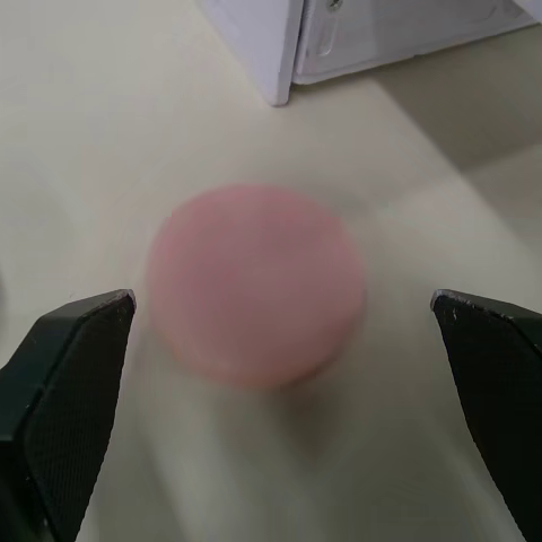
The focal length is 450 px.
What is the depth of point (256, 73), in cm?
15.2
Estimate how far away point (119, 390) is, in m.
0.10
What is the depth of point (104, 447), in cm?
9.0
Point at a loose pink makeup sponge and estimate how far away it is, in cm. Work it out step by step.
Location: (254, 285)
Edges: (147, 282), (364, 291)
Apparent span = sqrt((364 - 147)^2 + (291 - 282)^2) = 217 px
Actual span: about 5.3 cm
Distance = focal length * actual span / apparent span = 450 * 5.3 / 217 = 11.0 cm
